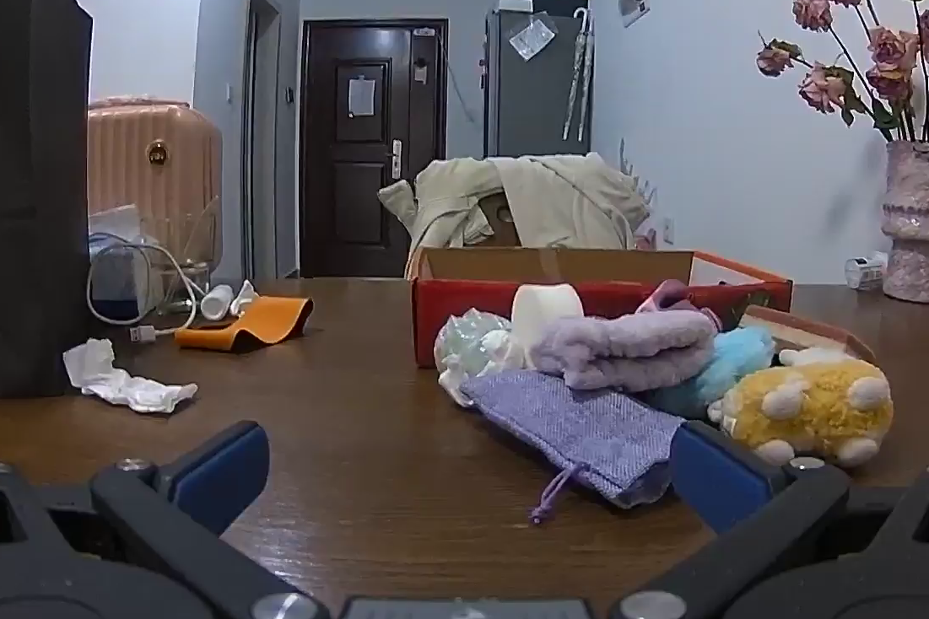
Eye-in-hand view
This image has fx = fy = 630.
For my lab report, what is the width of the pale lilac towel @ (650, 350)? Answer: 4.2 cm
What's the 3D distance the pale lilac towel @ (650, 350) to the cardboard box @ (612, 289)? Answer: 15.8 cm
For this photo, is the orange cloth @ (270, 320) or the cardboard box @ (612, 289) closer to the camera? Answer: The cardboard box
